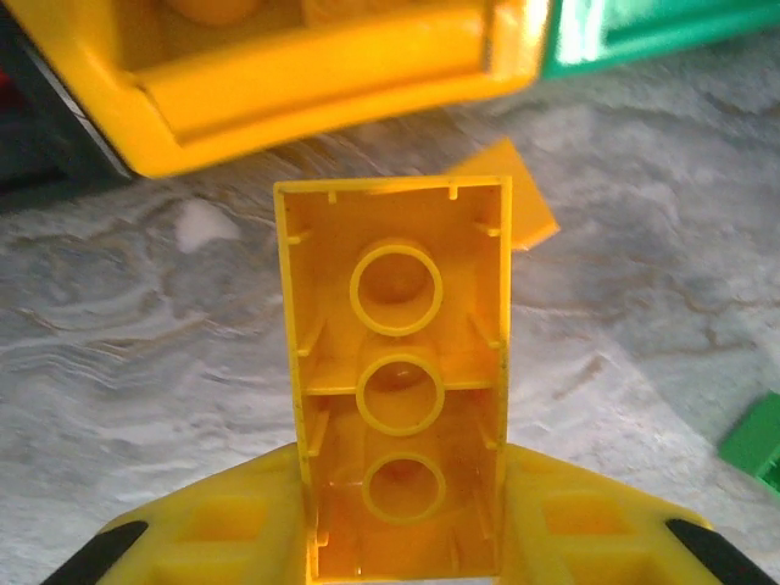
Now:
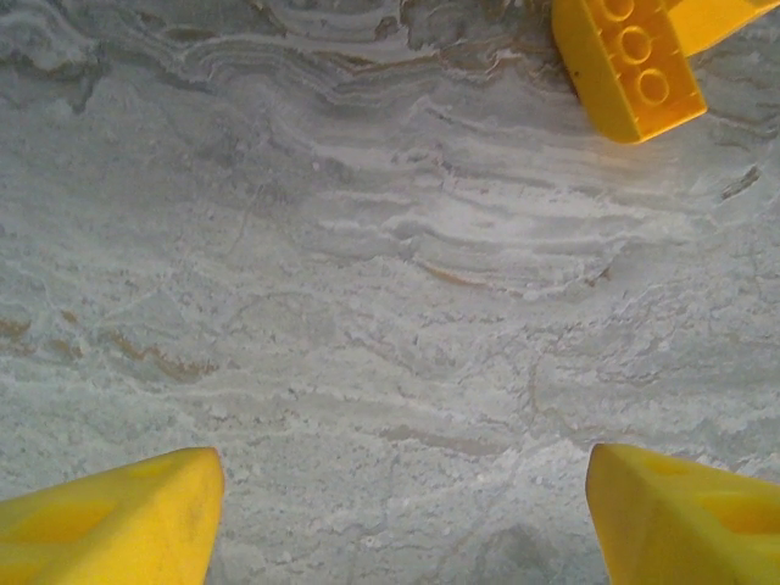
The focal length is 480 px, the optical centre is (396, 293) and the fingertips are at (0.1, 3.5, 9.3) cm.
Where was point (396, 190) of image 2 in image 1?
[183, 457]
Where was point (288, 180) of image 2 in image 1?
[82, 466]
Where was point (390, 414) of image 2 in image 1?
out of view
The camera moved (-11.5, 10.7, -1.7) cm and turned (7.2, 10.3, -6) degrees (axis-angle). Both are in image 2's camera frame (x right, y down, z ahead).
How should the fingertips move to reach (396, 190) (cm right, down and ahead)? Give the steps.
Same point in image 1: (183, 457)
Lens distortion: small
Corrected for the turn = (183, 457) rotated by (-7.2, -10.3, 6) degrees = (31, 518)
Parallax in x = 31 − 396 = -365 px
Pixels from centre = 31 − 396 = -365 px
Depth = (focal length × move right − pixels from centre × move ahead) / parallax = (480 × (-11.5) − (-365) × (-1.7)) / (-365) = (-5520 − 620.5) / (-365) = -6140.5 / (-365) = 16.8 cm
Right of the camera = (x − centre x) × depth / focal length = (396 − 396) × 16.8 / 480 = 0.0 cm
Down from the camera = (y − centre y) × depth / focal length = (190 − 293) × 16.8 / 480 = -3.6 cm
Offset = (right, down, depth) − fingertips = (0.0, -3.6, 16.8) − (0.1, 3.5, 9.3) = (-0.1, -7.1, 7.5) cm
Would the fingertips close on that exact spot? no
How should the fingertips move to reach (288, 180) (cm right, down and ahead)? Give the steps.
Same point in image 1: (82, 466)
Lens distortion: small
Corrected for the turn = (82, 466) rotated by (-7.2, -10.3, 6) degrees = (-109, 526)
Parallax in x = -109 − 288 = -397 px
Pixels from centre = -109 − 396 = -505 px
Depth = (focal length × move right − pixels from centre × move ahead) / parallax = (480 × (-11.5) − (-505) × (-1.7)) / (-397) = (-5520 − 858.5) / (-397) = -6378.5 / (-397) = 16.1 cm
Right of the camera = (x − centre x) × depth / focal length = (288 − 396) × 16.1 / 480 = -3.6 cm
Down from the camera = (y − centre y) × depth / focal length = (180 − 293) × 16.1 / 480 = -3.8 cm
Offset = (right, down, depth) − fingertips = (-3.6, -3.8, 16.1) − (0.1, 3.5, 9.3) = (-3.7, -7.3, 6.8) cm
Would the fingertips close on that exact spot? no
